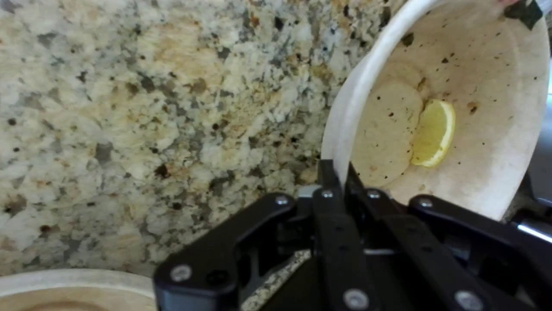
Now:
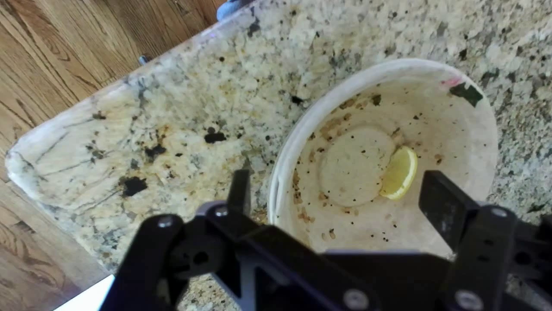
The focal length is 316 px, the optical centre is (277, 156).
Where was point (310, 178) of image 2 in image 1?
out of view
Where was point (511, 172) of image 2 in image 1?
hidden
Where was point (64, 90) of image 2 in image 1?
out of view
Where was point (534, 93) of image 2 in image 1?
[299, 178]
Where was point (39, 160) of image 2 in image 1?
out of view
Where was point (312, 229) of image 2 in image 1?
out of view
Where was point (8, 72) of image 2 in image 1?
out of view
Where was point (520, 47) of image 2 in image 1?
[252, 137]
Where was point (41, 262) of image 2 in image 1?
out of view
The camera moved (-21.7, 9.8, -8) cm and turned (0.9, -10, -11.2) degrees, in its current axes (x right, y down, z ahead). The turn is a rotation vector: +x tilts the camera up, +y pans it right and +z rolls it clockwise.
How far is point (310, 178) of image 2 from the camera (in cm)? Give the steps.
Match in image 1: out of view, so can't triangulate
Depth by eye ~ 30.2 cm
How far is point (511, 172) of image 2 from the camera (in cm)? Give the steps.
Match in image 1: hidden, so can't triangulate
Depth by eye ~ 37.5 cm
